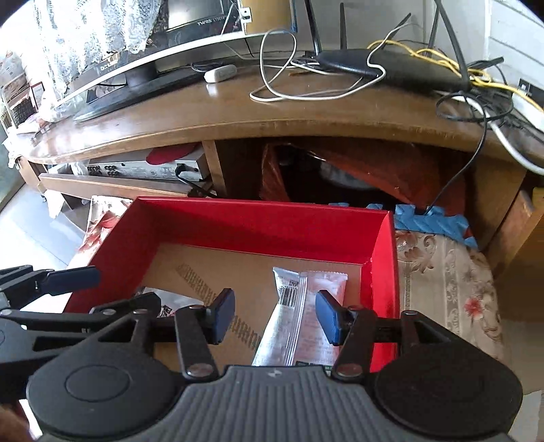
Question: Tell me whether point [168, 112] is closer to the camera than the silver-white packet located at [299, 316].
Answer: No.

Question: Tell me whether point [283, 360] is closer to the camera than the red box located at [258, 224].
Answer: Yes.

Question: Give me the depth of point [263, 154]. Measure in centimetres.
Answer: 32.9

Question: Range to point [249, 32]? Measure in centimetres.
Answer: 32.2

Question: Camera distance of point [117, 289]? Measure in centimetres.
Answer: 24.4

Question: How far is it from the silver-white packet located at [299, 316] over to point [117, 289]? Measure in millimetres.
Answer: 202

